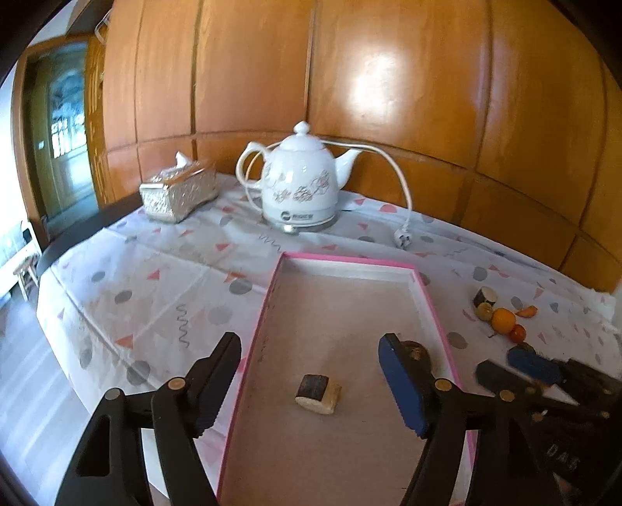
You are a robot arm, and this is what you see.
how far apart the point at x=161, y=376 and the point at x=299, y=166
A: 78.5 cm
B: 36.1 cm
B
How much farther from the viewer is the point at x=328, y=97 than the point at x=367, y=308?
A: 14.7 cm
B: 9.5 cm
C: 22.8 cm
A
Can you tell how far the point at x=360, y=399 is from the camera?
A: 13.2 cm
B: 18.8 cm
B
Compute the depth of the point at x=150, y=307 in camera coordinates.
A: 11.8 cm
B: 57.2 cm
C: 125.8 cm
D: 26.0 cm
D
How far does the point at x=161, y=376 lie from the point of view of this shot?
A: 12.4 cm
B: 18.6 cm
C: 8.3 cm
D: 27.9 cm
B
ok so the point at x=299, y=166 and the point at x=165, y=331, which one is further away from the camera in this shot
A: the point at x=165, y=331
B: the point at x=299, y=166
B
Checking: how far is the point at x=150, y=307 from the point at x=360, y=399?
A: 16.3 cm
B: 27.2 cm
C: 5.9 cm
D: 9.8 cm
B
